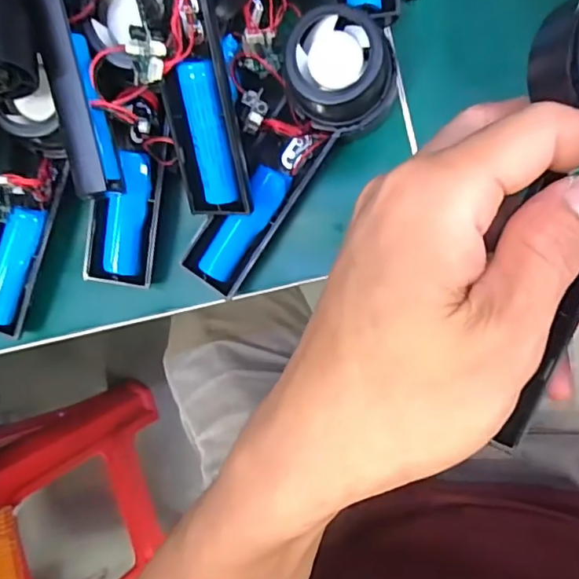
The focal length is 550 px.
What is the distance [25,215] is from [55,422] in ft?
2.164

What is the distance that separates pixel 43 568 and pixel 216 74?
1.102 meters

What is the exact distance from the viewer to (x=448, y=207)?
0.451 feet

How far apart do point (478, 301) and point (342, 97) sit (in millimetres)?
164

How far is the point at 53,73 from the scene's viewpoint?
264mm

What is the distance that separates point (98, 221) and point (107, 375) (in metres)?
0.838

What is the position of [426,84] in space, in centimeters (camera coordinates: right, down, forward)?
(8.0, -11.7, 31.0)

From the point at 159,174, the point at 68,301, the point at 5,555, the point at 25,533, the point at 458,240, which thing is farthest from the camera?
the point at 25,533

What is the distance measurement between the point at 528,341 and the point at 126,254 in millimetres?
240

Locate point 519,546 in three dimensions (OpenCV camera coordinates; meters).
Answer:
(0.138, 0.154, 0.313)

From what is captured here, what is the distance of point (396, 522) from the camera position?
1.110 ft

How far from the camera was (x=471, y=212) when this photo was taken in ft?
0.460

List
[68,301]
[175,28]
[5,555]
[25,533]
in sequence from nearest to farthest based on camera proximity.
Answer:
[175,28]
[68,301]
[5,555]
[25,533]

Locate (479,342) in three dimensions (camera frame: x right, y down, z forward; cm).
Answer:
(4.8, 1.3, 13.3)

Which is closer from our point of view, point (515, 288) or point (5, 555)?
point (515, 288)

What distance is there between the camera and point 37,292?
0.333m

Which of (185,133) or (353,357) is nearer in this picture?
(353,357)

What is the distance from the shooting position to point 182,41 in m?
0.258

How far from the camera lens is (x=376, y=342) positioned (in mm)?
140

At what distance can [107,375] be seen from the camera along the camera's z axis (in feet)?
3.580

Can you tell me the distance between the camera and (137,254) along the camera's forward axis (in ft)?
1.048

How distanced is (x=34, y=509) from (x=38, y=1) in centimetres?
105.5

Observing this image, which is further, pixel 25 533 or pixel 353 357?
pixel 25 533
